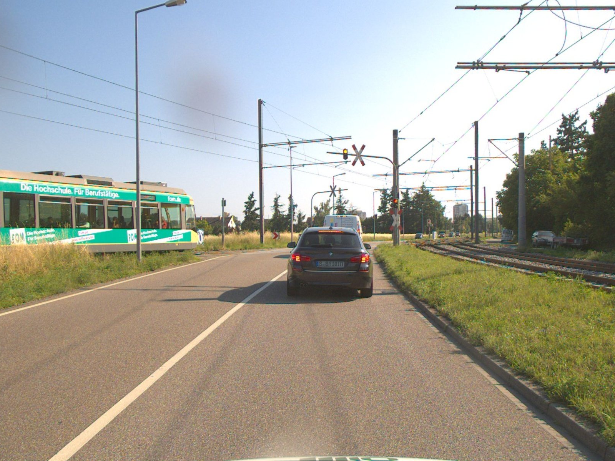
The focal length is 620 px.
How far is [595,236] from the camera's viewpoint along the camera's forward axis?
141 ft

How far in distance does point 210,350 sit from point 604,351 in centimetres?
441

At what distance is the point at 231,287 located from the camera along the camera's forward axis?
1517 cm

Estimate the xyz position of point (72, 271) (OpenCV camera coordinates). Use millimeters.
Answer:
(-6221, 1031, 16553)

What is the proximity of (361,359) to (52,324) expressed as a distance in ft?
16.8

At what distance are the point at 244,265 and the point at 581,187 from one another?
29.4 metres

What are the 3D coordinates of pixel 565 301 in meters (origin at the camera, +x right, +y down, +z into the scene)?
(3.74, 0.98, 8.94)

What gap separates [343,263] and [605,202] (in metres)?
34.8

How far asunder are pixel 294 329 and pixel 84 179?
66.0ft

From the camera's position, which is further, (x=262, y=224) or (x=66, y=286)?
(x=262, y=224)

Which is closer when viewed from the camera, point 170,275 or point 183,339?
point 183,339

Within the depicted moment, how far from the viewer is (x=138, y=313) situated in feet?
34.9

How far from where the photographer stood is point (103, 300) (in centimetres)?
1243

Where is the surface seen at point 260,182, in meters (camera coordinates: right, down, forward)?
(-3.57, -3.49, 47.21)

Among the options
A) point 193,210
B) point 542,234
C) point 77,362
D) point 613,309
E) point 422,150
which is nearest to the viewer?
point 77,362

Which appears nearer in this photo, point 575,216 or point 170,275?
point 170,275

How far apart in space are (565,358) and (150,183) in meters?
27.0

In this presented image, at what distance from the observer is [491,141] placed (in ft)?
131

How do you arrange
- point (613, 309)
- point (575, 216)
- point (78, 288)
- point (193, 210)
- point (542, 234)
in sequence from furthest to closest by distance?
point (542, 234), point (575, 216), point (193, 210), point (78, 288), point (613, 309)

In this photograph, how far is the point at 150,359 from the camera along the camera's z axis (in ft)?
23.2

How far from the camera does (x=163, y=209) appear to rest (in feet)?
101

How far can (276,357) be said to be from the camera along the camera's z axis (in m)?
7.25

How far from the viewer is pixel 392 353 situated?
7414mm
